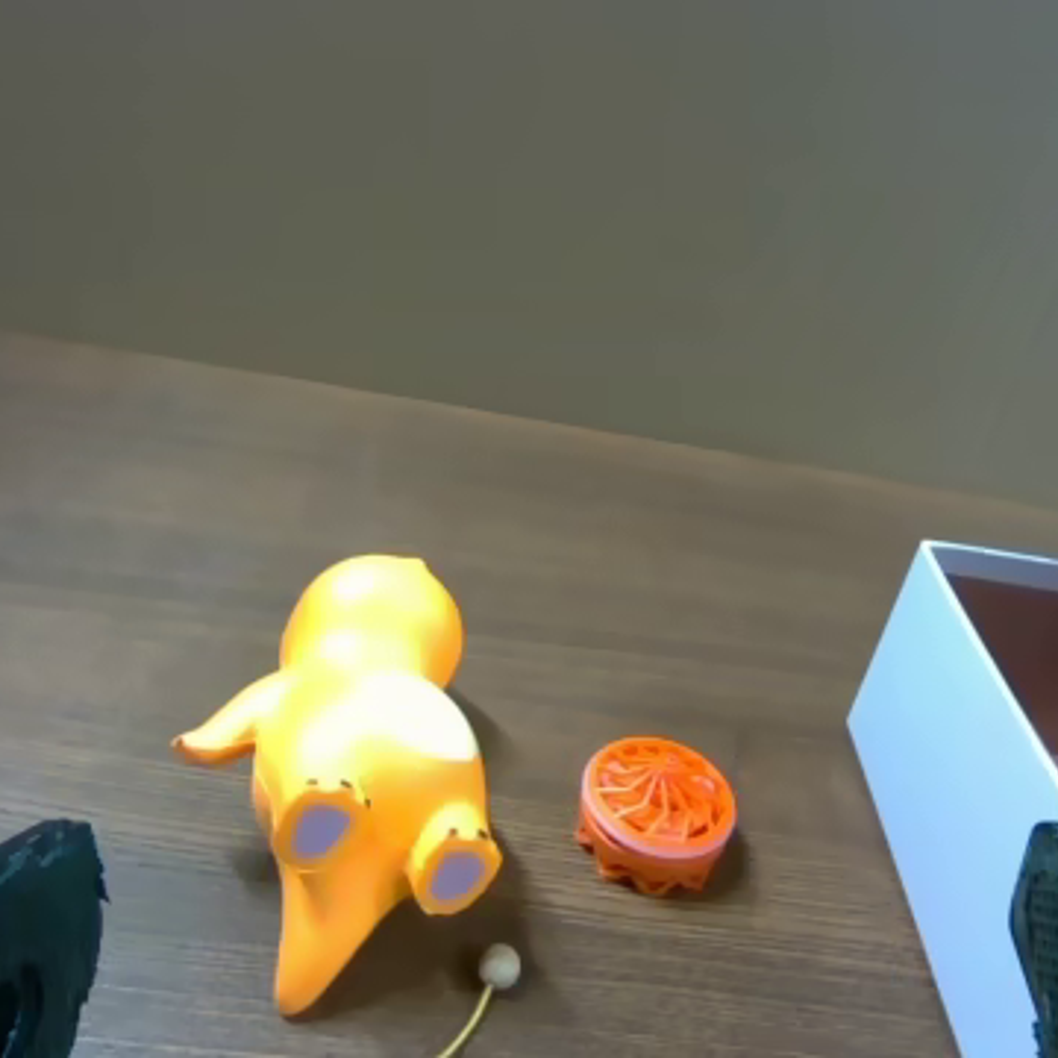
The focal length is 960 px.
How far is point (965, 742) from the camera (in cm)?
29.8
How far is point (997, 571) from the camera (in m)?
0.360
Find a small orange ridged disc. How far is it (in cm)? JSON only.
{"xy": [656, 827], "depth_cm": 30.5}
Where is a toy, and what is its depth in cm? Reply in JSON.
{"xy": [348, 724], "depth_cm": 25.2}
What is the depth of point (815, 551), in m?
0.537
